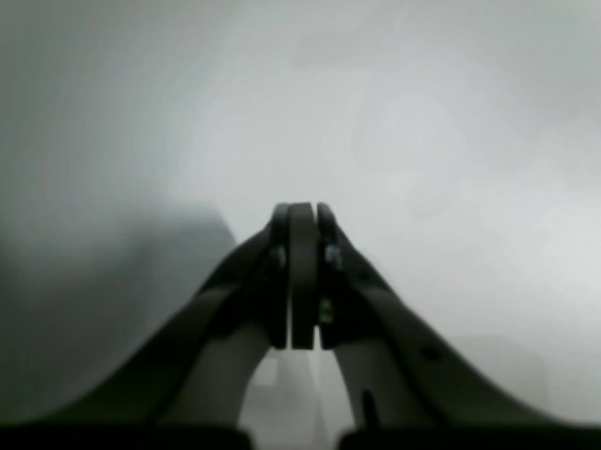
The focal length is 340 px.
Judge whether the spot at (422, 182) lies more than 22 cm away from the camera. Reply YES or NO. NO
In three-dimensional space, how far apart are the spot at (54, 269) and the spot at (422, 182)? 20.2 cm
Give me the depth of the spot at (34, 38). 19.3 cm
